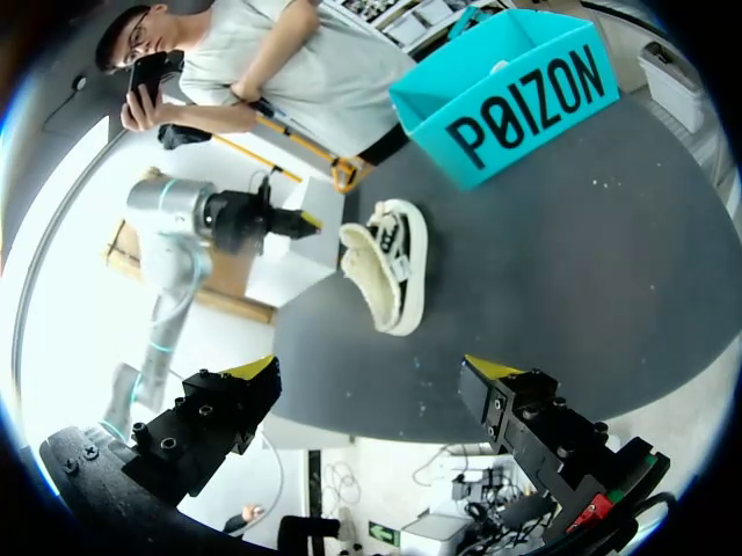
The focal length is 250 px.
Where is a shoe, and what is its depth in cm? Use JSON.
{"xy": [390, 268], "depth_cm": 36.6}
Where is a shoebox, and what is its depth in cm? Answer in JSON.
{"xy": [522, 93], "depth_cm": 22.1}
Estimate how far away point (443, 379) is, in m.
0.308
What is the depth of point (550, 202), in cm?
26.5
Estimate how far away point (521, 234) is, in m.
0.291
